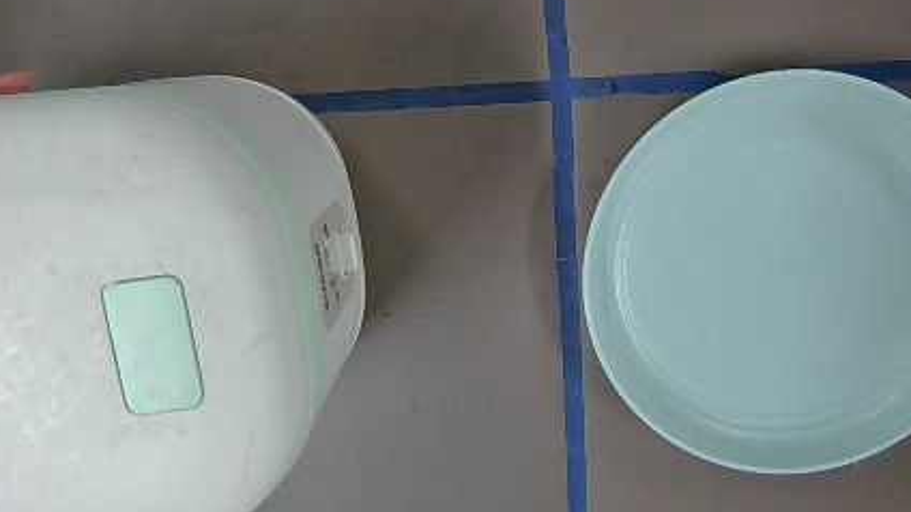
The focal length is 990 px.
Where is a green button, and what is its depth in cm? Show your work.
Location: (142, 308)
Endpoints: (139, 277), (166, 412)
Span in the image = √((166 - 139)² + (412 - 277)²) = 138 px
Actual span ≈ 4.6 cm
Distance = focal length · actual span / span in the image = 990 · 4.6 / 138 = 33.0 cm
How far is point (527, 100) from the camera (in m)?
0.490
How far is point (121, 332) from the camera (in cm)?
31.9
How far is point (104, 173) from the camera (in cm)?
31.2
